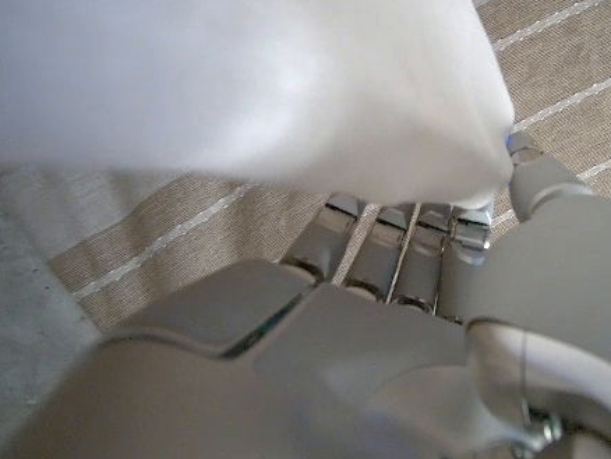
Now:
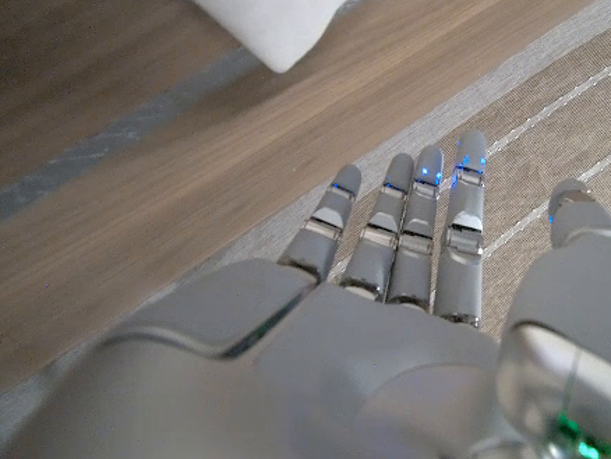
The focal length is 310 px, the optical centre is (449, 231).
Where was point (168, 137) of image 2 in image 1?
out of view
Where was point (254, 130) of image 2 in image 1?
out of view
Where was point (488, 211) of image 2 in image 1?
[533, 84]
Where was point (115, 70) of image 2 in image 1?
out of view
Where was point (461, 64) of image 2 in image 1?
out of view
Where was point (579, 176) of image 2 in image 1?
out of view
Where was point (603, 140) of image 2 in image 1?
out of view
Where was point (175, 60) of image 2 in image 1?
out of view
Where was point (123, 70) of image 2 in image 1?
out of view
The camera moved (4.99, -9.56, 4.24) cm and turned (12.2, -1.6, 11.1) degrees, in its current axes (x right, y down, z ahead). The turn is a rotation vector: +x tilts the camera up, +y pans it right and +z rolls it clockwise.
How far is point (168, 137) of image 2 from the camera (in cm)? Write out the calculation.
In image 1: out of view, so can't triangulate
Depth ≈ 17.8 cm
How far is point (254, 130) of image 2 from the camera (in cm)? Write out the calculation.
In image 1: out of view, so can't triangulate
Depth ≈ 22.4 cm
